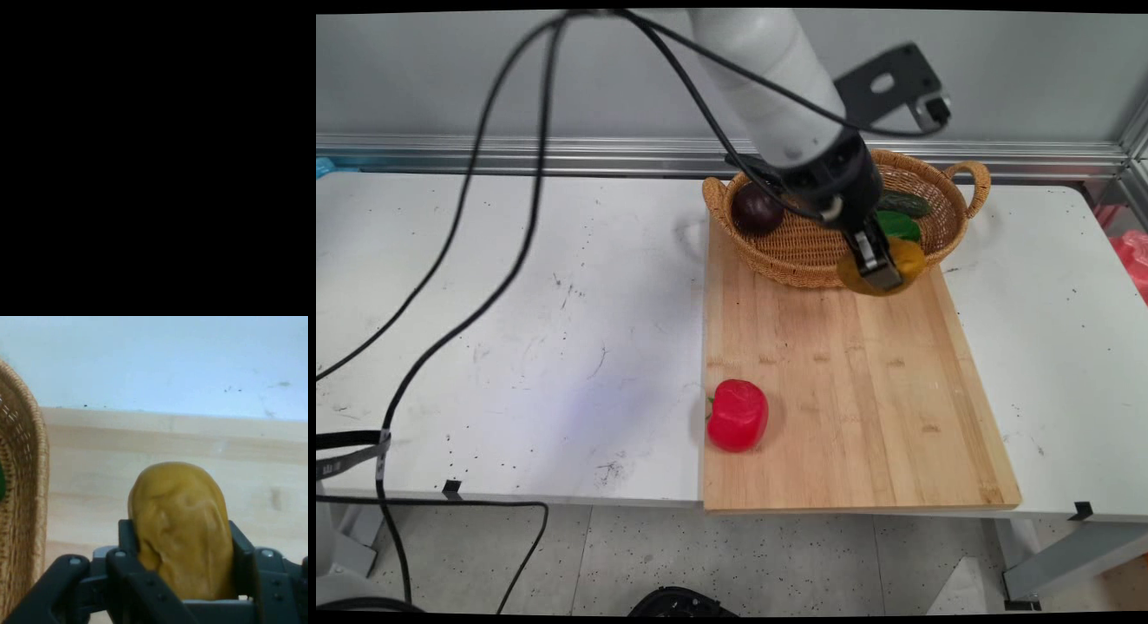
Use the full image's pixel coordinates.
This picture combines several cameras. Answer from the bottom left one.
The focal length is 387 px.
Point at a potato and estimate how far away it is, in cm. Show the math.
Location: (179, 528)
Endpoints: (138, 541), (228, 524)
Apparent span = √((228 - 138)² + (541 - 524)²) = 92 px
Actual span ≈ 3.7 cm
Distance from the camera = focal length · actual span / apparent span = 387 · 3.7 / 92 = 15.6 cm
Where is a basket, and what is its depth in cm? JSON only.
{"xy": [29, 476], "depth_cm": 35.3}
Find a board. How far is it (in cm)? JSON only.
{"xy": [93, 470], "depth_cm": 39.1}
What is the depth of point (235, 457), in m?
0.392
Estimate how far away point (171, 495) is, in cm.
15.7
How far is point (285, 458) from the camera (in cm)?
39.0
